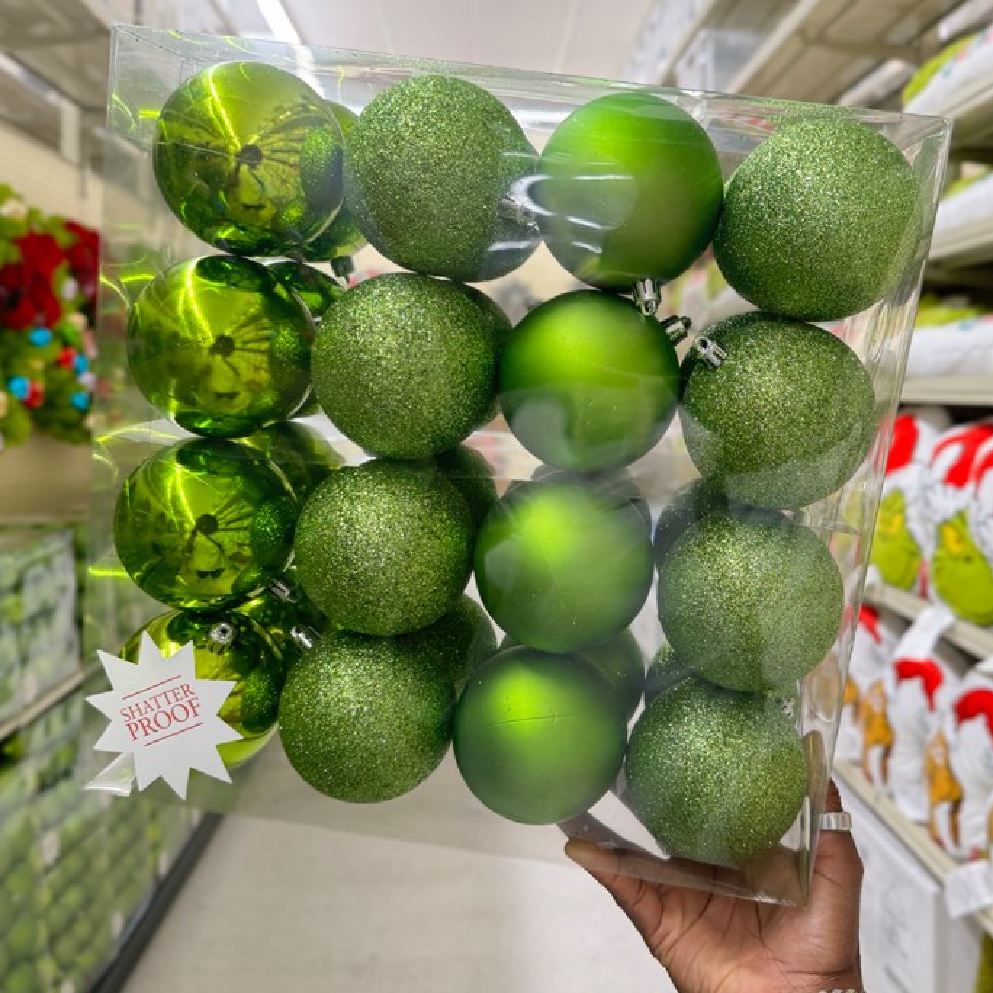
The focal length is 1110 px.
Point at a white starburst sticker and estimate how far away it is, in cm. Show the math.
Position in the image: (161, 720)
Edges: (145, 633), (182, 799)
Apparent size = √((182 − 145)² + (799 − 633)²) = 170 px
Actual size ≈ 6.8 cm
Distance = focal length × actual size / apparent size = 1110 × 6.8 / 170 = 44.4 cm
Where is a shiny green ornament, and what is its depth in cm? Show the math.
Position in the image: (819, 219)
Edges: (744, 296), (893, 145)
Apparent size = √((893 − 744)² + (296 − 145)²) = 212 px
Actual size ≈ 7.7 cm
Distance = focal length × actual size / apparent size = 1110 × 7.7 / 212 = 40.3 cm
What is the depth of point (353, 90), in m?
0.45
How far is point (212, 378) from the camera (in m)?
0.43
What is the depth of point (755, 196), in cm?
40.3
